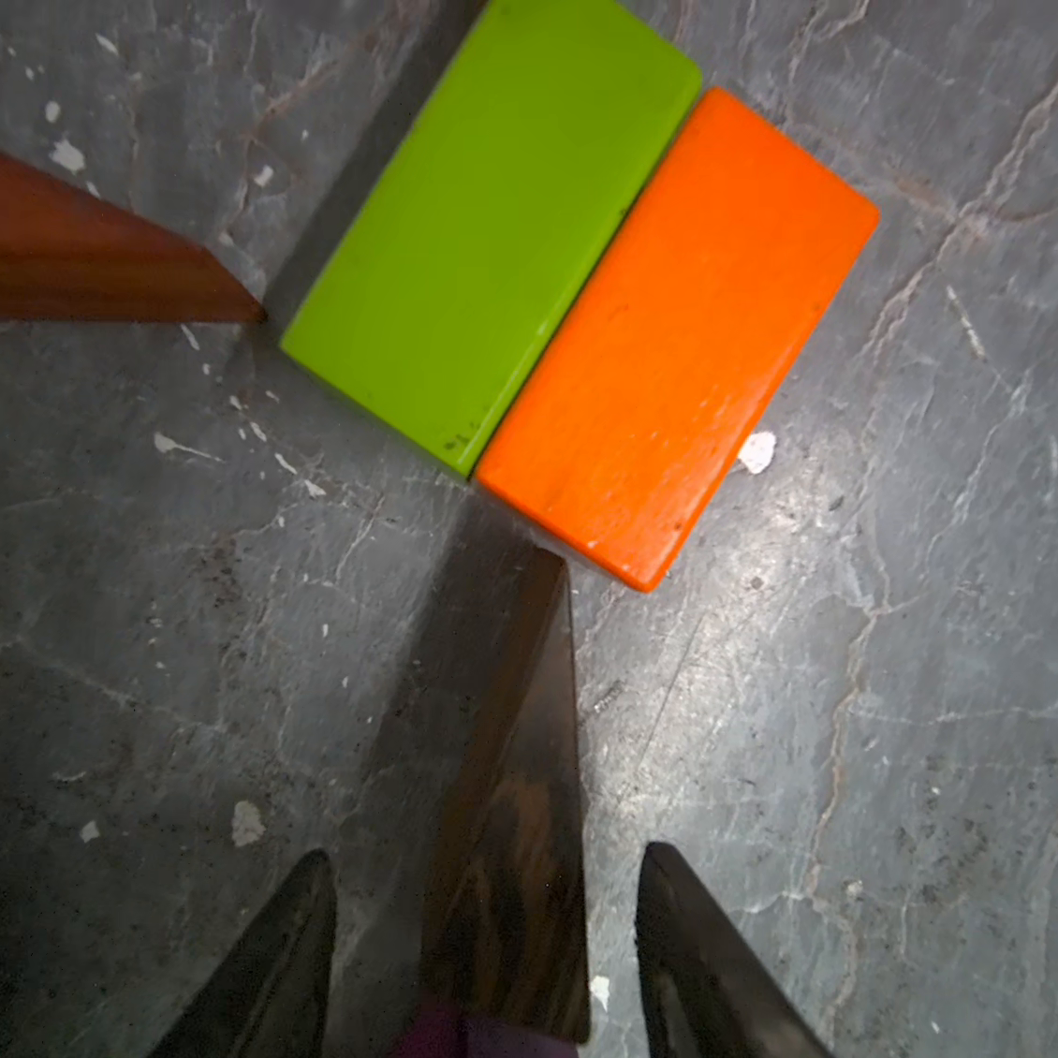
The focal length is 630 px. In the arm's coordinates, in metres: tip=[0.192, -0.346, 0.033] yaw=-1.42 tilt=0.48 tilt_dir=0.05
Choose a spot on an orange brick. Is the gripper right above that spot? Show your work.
Orange brick: at (742, 240)
Going straight down, the gripper lands at: (486, 892)
Offset right in the picture ≈ 0.034 m
Offset up in the picture ≈ 0.087 m
Picture right, in the arm's axes = (cos(yaw), sin(yaw)) = (cos(-1.42), sin(-1.42)) = (0.150, -0.989)
Picture up, in the arm's axes = (-sin(yaw), cos(yaw)) = (0.989, 0.150)
Move = offset right * picture right + offset up * picture up = 0.034 * (0.150, -0.989) + 0.087 * (0.989, 0.150) = (0.091, -0.021) m
Target = tip + move = (0.192, -0.346) + (0.091, -0.021) = (0.283, -0.367) m
Length of the move = sqrt(0.091^2 + (-0.021)^2) = 0.093 m
Lined up (within 0.02 m)? 0.093 >= 0.02, so no
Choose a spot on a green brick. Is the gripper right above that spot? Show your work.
Green brick: at (454, 274)
Going straight down, the gripper lands at: (486, 892)
Offset right in the picture ≈ -0.004 m
Offset up in the picture ≈ 0.082 m
Picture right, in the arm's axes = (cos(yaw), sin(yaw)) = (cos(-1.42), sin(-1.42)) = (0.150, -0.989)
Picture up, in the arm's axes = (-sin(yaw), cos(yaw)) = (0.989, 0.150)
Move = offset right * picture right + offset up * picture up = -0.004 * (0.150, -0.989) + 0.082 * (0.989, 0.150) = (0.080, 0.016) m
Target = tip + move = (0.192, -0.346) + (0.080, 0.016) = (0.272, -0.330) m
Length of the move = sqrt(0.080^2 + 0.016^2) = 0.082 m
Lined up (within 0.02 m)? 0.082 >= 0.02, so no
